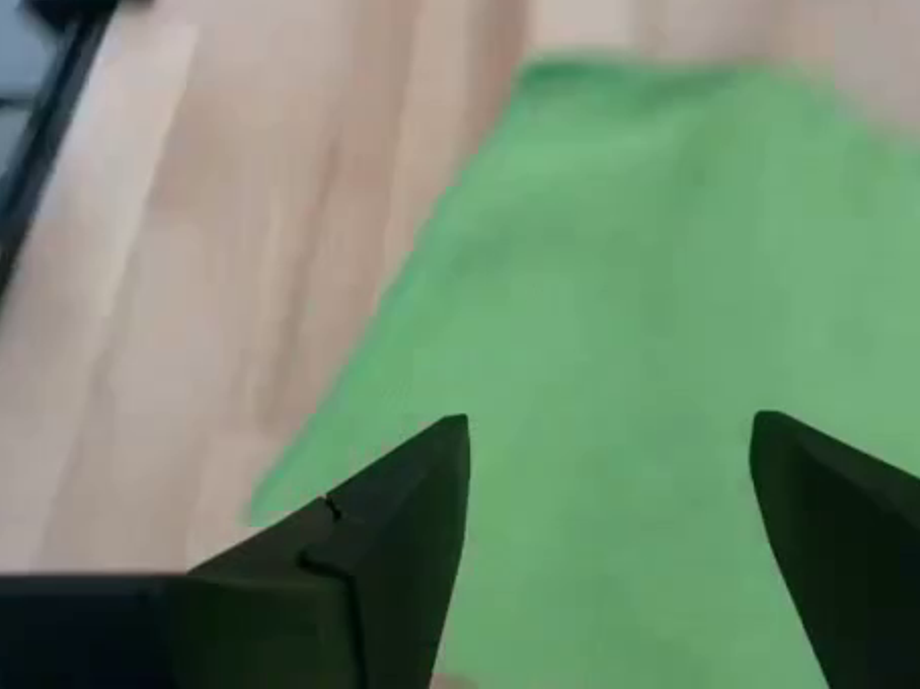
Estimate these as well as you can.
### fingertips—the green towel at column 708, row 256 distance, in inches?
Looks like 4.7 inches.

